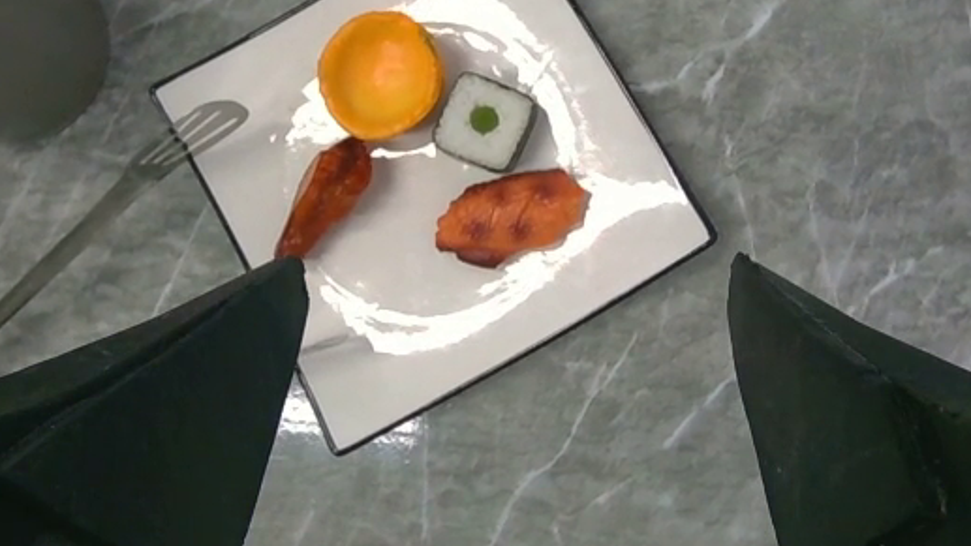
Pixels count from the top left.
How far to the side of the end effector does the white plate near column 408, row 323 lie?
a. right: 6.0 cm b. left: 6.0 cm
Answer: b. left: 6.0 cm
Report the depth value at the white plate.
a. 19.2 cm b. 37.0 cm
Answer: b. 37.0 cm
